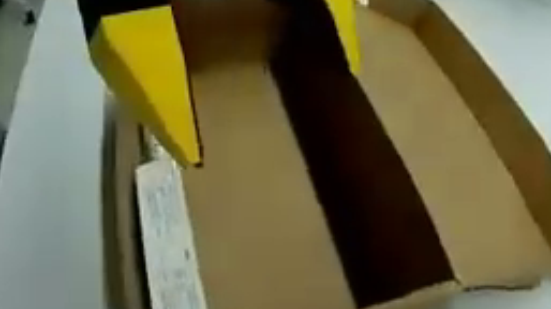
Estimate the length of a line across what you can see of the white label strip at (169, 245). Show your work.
Real span ≈ 2.8 cm
Endpoints: (142, 250), (193, 242)
Span in pixels = sqrt((193 - 142)^2 + (250 - 242)^2) = 52 px
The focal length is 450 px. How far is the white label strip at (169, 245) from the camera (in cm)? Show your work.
Depth = focal length * real span / span in pixels = 450 * 2.8 / 52 = 24.2 cm
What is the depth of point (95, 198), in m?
0.325
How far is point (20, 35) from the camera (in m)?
1.816
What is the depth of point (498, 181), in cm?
32.6
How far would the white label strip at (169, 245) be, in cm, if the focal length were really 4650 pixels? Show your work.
Depth = focal length * real span / span in pixels = 4650 * 2.8 / 52 = 250.4 cm
